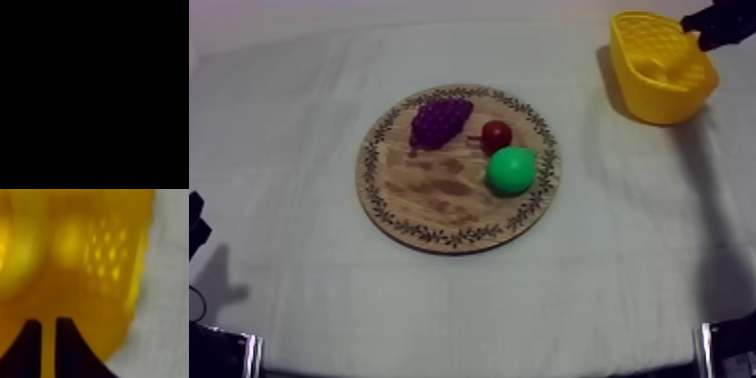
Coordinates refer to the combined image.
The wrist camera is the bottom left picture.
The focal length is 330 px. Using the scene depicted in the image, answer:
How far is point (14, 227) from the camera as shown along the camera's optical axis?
279 mm

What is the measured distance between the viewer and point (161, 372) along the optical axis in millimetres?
321

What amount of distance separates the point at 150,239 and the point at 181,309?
0.076 m

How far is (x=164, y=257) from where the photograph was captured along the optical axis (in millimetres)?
319

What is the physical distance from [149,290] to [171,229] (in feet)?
0.213

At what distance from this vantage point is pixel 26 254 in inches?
11.02

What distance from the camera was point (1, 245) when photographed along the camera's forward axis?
27.8 centimetres

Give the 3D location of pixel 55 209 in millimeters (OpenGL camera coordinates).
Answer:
(-34, 65, -286)

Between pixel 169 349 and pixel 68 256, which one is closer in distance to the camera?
pixel 68 256

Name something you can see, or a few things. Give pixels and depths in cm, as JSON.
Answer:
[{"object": "yellow toy banana", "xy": [21, 227], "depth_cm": 28.0}]

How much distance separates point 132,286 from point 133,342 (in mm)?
121

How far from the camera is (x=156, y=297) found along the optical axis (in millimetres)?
317

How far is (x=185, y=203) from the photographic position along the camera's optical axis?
0.323m

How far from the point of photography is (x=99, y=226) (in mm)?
270

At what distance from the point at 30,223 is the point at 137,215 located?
10.5 cm

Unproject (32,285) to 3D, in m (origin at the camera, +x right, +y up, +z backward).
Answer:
(-0.054, -0.002, -0.285)

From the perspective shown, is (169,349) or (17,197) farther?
(169,349)
